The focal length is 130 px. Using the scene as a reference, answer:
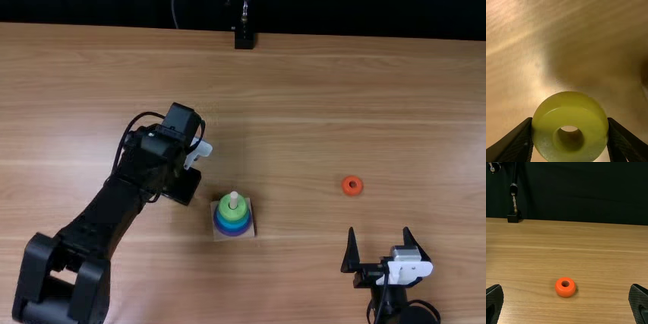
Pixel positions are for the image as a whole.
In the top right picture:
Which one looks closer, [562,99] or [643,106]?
[562,99]

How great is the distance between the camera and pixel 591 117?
71 mm

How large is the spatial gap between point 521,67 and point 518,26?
38mm

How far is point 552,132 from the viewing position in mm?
75

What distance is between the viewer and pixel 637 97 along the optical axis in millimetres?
143

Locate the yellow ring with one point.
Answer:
[592, 135]

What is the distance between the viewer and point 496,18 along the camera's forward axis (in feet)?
0.379

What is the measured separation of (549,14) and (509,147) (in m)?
0.104

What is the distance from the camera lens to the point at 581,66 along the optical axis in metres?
0.131

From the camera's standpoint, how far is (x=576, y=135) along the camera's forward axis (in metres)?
0.090

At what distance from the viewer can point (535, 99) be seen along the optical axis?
0.476 ft

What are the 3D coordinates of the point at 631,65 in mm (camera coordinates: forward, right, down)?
(130, 64, -16)

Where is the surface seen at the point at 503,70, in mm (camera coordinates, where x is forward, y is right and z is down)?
(133, -64, -11)

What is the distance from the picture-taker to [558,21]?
116mm

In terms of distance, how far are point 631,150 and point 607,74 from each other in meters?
0.083

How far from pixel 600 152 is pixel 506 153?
5.1 cm

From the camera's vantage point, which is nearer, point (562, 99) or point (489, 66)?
point (562, 99)

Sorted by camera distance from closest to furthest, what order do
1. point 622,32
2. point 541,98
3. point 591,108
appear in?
point 591,108 → point 622,32 → point 541,98
